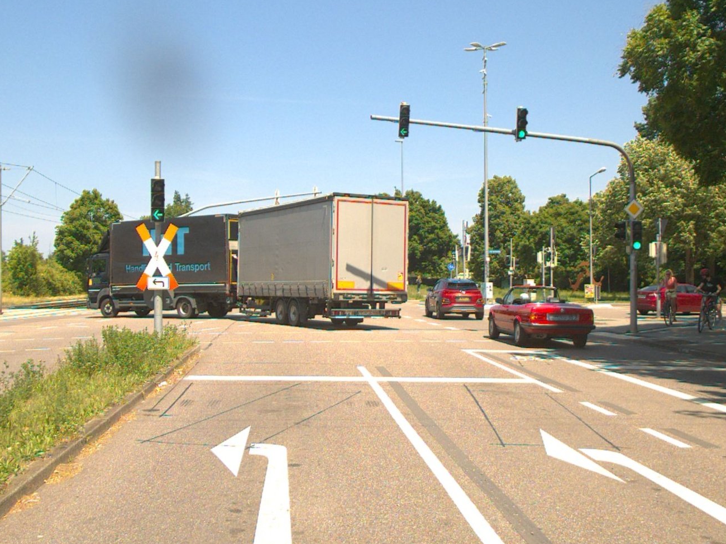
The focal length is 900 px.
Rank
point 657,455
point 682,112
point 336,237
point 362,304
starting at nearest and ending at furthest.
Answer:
point 657,455
point 682,112
point 336,237
point 362,304

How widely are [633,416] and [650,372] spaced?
5.27m

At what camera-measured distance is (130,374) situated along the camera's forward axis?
12.1 meters

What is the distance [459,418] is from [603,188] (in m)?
61.7

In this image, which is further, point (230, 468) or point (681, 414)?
point (681, 414)

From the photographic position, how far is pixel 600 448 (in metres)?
8.25

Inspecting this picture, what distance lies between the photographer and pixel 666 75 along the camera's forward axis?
20.1m

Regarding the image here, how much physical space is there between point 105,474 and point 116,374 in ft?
16.7

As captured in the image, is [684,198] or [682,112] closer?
[682,112]

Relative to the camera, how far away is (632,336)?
24747mm

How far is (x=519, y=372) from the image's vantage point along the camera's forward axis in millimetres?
14807

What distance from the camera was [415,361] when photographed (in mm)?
16293

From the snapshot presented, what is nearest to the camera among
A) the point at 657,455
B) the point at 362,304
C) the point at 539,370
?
the point at 657,455

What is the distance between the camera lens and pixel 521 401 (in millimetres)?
11263

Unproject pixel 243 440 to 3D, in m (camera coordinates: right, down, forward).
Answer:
(-1.12, 1.50, 8.38)

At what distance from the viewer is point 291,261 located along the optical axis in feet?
92.2

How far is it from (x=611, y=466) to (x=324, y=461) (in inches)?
92.8

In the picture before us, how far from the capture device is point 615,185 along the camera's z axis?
211ft

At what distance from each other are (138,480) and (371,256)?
1949 cm

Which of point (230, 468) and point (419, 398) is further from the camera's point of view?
point (419, 398)

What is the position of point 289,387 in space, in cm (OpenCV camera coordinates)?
(-102, 151, 1235)

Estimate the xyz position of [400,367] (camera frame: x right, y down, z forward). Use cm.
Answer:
(62, 154, 1524)

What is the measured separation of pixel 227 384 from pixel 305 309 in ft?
48.9
